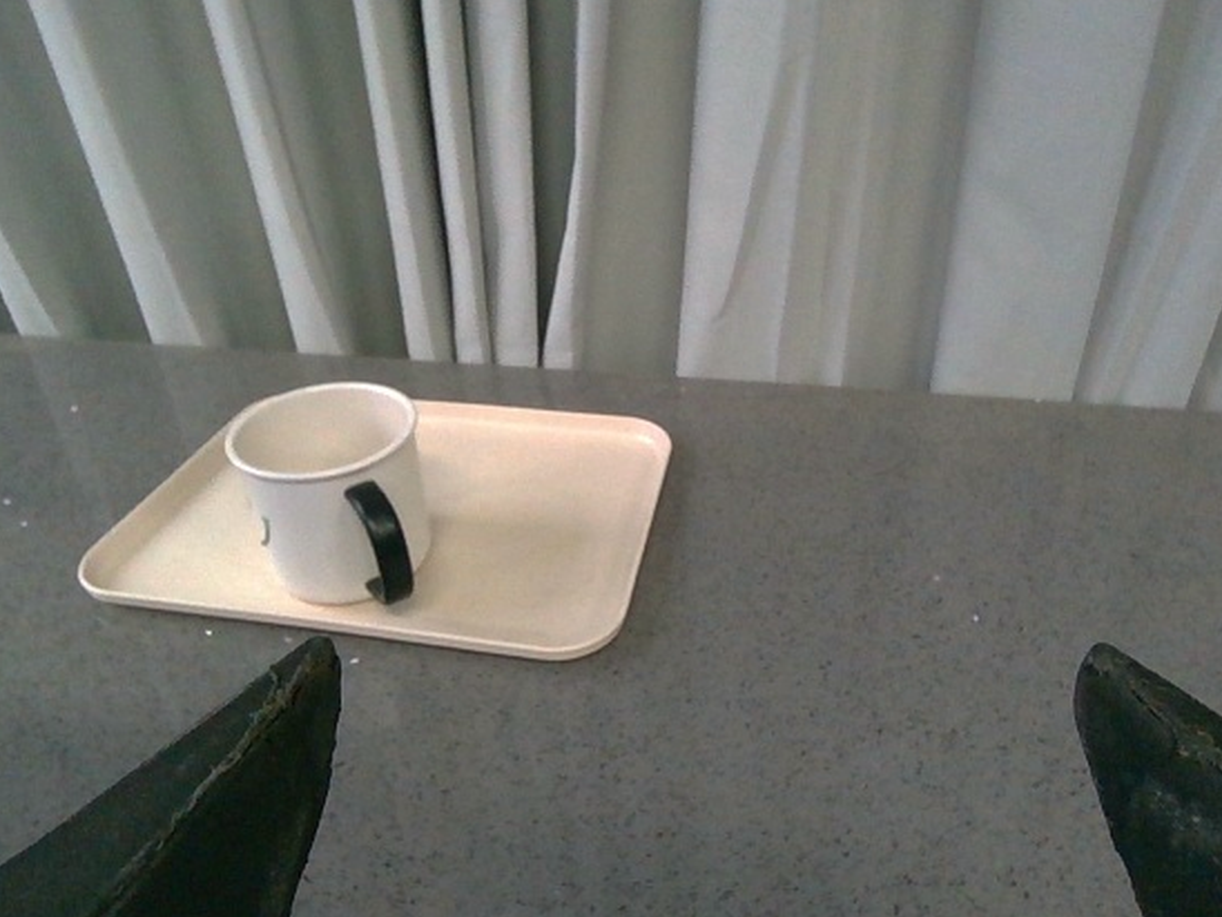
If I'm looking through this camera, how far away is the mug? No need to be exact. Write numbers in words.
forty-two centimetres

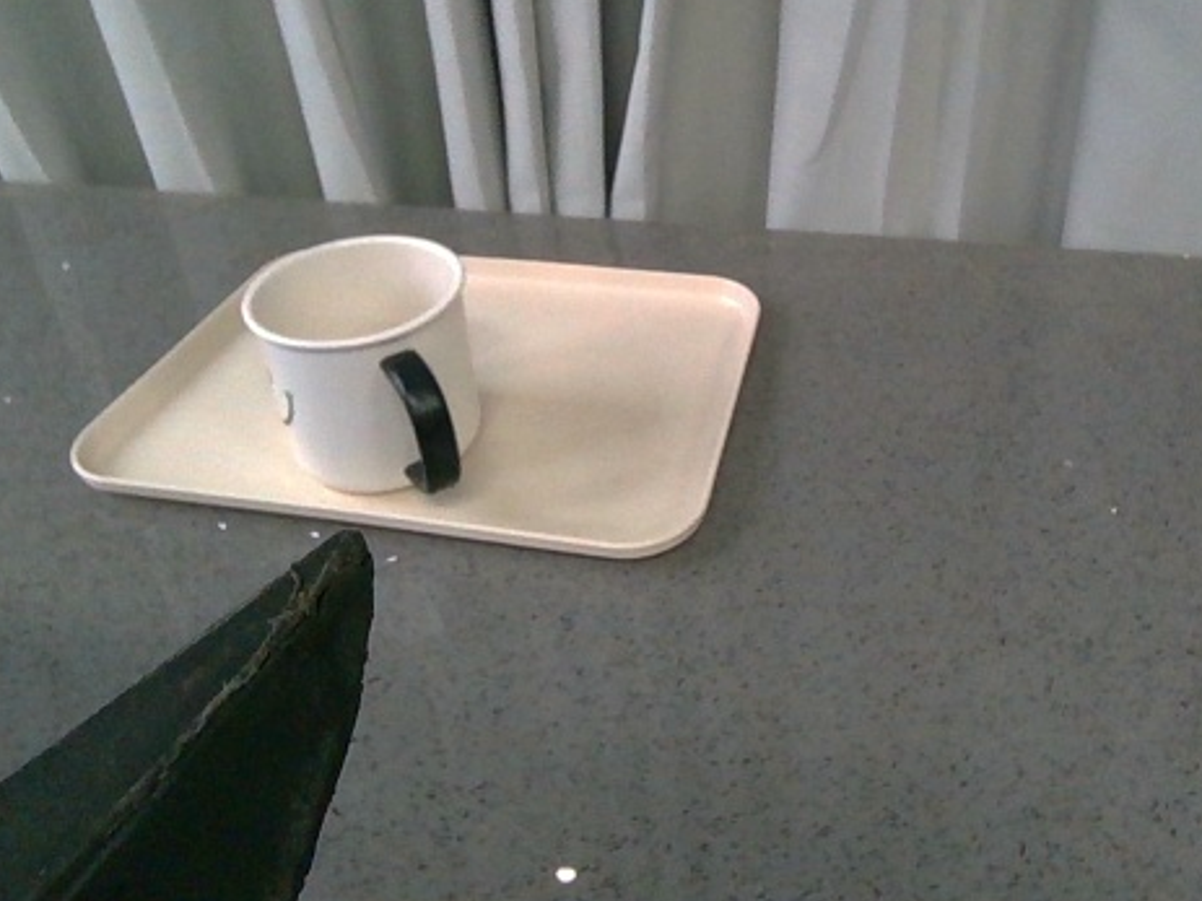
If I'm looking through this camera, how far away is the mug? No need to be exact. Write numbers in words.
forty-seven centimetres

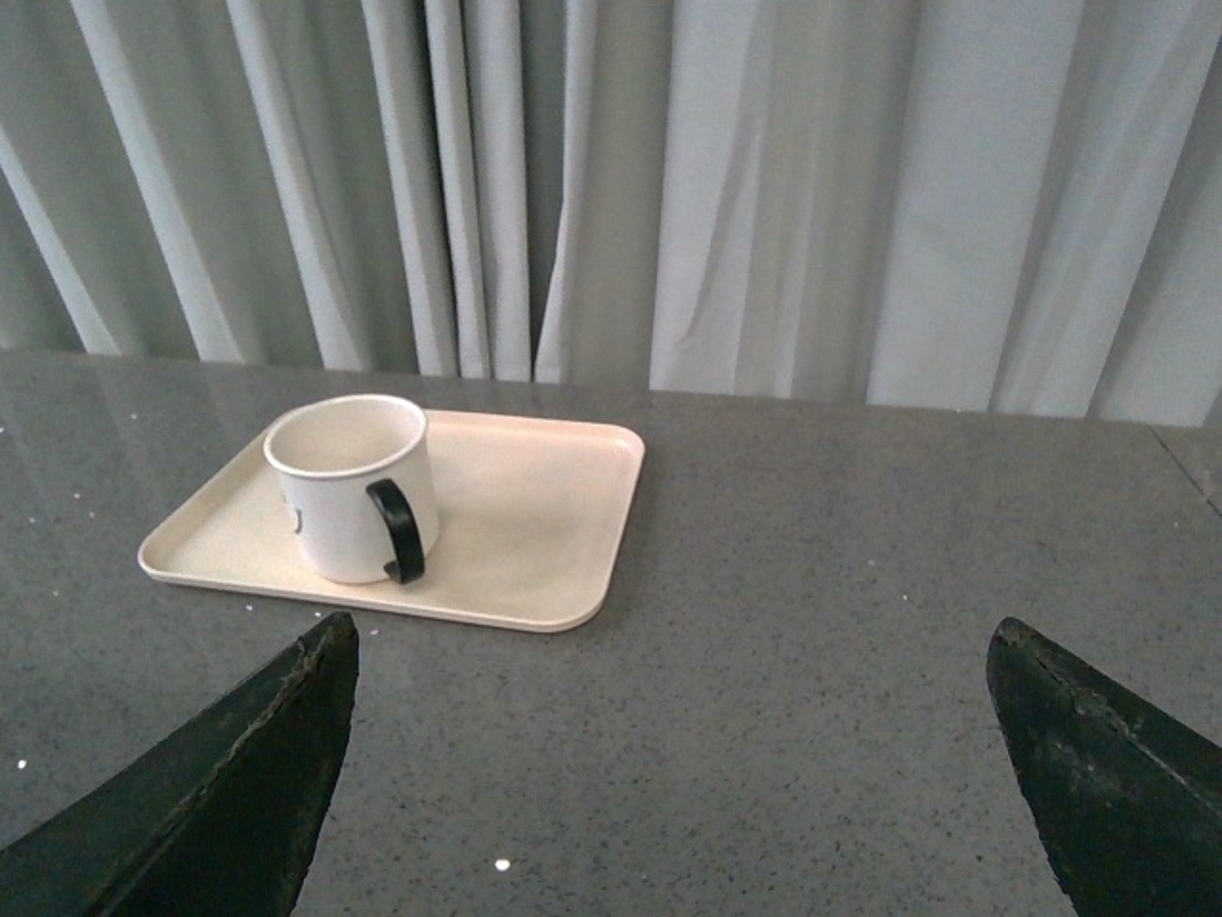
If I'm looking through this camera, how far away is the mug? No need to be exact. Write numbers in words.
forty-two centimetres

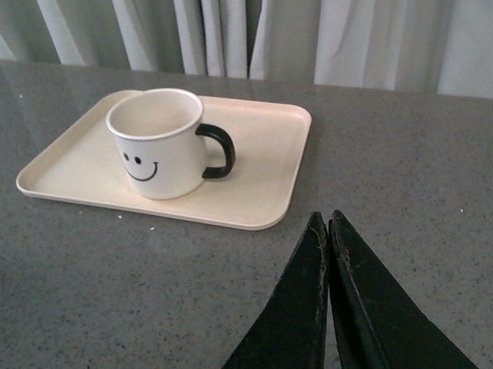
If I'm looking through this camera, how far away is the mug? No need to be exact. Write numbers in words.
thirty-nine centimetres

